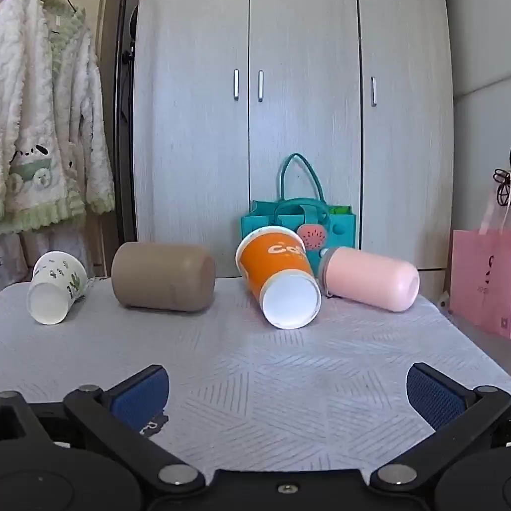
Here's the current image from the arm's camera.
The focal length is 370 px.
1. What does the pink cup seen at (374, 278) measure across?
5.9 cm
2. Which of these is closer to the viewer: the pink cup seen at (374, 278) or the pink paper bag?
The pink cup
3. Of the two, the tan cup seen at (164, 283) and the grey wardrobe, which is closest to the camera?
The tan cup
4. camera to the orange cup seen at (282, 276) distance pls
34.7 cm
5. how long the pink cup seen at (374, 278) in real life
12.3 cm
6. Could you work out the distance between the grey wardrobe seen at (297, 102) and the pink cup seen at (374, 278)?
80.3 cm
